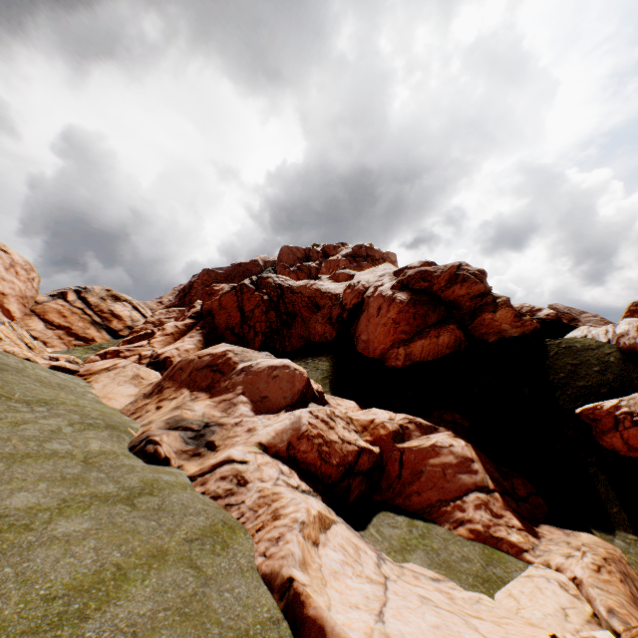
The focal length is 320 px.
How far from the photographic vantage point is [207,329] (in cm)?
4031

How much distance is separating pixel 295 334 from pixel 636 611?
33980mm

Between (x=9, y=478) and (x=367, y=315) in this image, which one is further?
(x=367, y=315)

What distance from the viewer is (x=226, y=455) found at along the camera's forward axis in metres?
13.1

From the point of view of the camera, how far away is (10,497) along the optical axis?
8.41m

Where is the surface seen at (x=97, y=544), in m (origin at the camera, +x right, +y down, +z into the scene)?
(-5.33, 5.42, 7.66)

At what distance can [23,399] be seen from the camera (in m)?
14.8

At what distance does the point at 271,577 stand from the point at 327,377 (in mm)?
22563

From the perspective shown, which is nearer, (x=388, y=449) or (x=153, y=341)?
(x=388, y=449)

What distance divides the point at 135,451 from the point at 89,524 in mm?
5507

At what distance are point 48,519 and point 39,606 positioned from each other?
2.68 metres

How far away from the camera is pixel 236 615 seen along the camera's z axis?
678cm

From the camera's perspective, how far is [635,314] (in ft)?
174

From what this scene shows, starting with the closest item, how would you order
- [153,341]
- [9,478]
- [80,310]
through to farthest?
[9,478]
[153,341]
[80,310]

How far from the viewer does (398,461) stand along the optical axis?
17438mm

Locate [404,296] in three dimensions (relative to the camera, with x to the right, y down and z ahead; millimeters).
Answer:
(8057, -2120, 30156)

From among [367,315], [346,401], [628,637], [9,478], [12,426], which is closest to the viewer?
[628,637]

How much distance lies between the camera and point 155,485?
34.9 ft

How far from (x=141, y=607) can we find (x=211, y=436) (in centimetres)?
937

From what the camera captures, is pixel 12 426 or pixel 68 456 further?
pixel 12 426

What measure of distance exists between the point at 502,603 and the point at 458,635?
19.8 ft

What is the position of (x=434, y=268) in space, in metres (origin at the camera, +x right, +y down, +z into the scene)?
(11.17, -4.88, 30.94)

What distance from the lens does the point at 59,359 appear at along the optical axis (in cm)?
2997
